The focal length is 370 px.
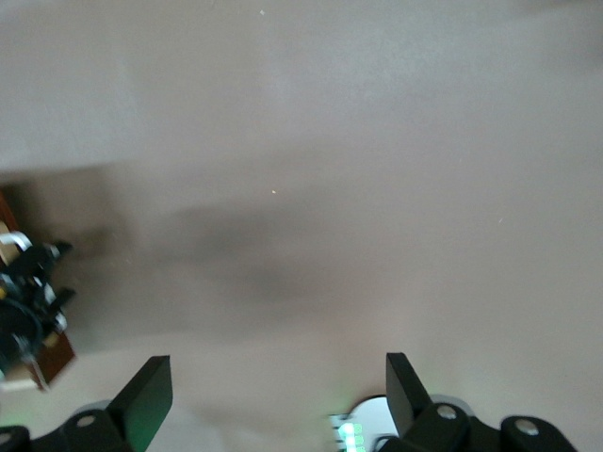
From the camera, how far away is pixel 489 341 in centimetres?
69.1

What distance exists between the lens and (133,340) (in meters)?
0.755

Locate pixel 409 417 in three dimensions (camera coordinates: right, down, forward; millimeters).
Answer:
(34, 62, 118)

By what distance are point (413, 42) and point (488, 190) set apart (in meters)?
0.263

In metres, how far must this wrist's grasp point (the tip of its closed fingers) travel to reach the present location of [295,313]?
0.550

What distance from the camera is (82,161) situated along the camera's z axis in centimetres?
63.4

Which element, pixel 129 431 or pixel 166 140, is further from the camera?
pixel 166 140

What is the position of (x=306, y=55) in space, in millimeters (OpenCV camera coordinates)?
(4, -262, 550)

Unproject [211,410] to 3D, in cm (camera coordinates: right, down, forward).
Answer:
(-20.5, 40.6, 80.4)

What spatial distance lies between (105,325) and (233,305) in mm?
280

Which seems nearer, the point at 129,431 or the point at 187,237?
the point at 129,431

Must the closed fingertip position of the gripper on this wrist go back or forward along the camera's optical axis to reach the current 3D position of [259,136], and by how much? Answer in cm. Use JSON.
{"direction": "forward", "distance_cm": 43.3}

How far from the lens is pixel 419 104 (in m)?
0.561

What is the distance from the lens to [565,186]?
1.919ft

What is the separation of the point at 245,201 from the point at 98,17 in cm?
36.0

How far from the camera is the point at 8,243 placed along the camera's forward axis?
53.0 cm

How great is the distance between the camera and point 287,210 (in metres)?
0.635

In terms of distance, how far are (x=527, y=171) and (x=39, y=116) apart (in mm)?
815

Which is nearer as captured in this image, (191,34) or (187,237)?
(191,34)

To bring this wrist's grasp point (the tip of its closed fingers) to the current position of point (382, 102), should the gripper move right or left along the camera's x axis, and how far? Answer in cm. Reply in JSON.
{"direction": "right", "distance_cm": 13.4}

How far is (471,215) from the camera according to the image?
612 millimetres

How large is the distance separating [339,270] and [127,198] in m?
0.403

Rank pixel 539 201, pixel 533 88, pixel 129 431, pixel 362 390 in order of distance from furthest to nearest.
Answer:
pixel 362 390, pixel 539 201, pixel 533 88, pixel 129 431

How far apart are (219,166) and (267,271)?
0.210 m

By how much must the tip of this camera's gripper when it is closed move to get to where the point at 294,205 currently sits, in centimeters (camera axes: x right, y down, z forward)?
(-0.6, -9.7, 46.8)

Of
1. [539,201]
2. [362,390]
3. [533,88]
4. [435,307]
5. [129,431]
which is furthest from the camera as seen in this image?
[362,390]

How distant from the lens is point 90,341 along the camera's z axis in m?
0.766
